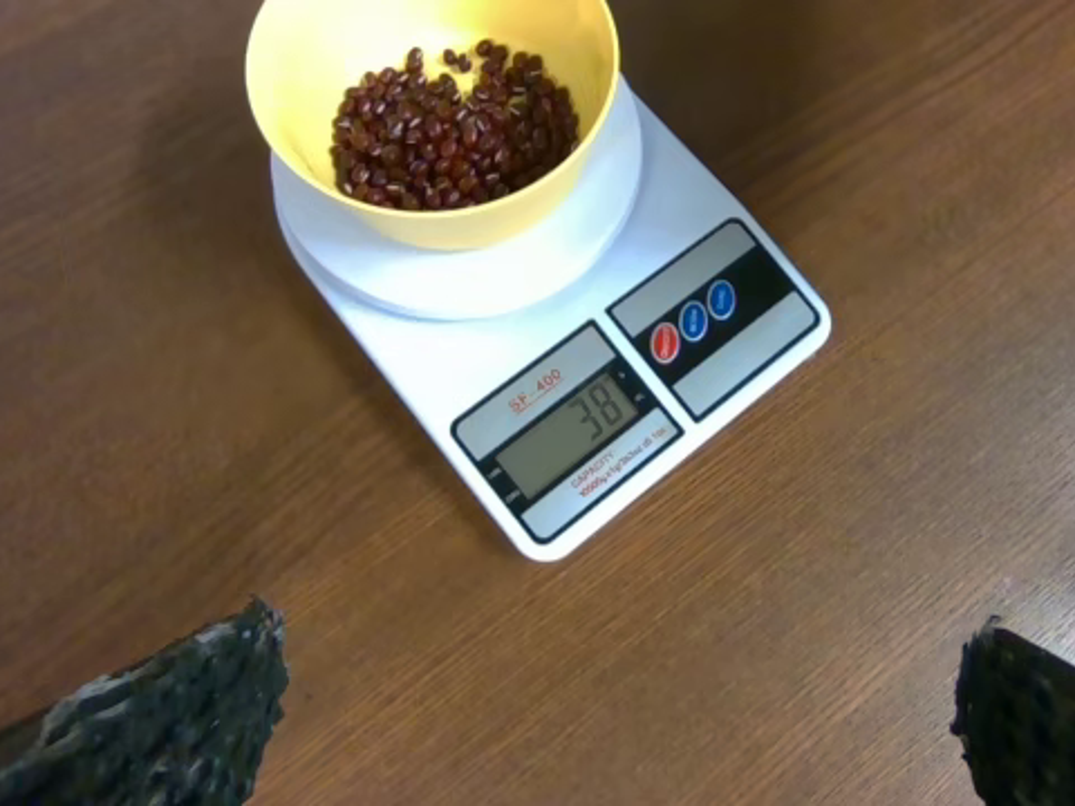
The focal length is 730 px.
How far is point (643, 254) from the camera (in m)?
0.286
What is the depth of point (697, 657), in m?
0.266
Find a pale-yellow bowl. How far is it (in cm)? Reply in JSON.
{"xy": [321, 41], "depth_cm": 25.5}
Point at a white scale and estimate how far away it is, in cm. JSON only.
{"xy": [574, 345], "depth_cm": 27.5}
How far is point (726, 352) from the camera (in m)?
0.282
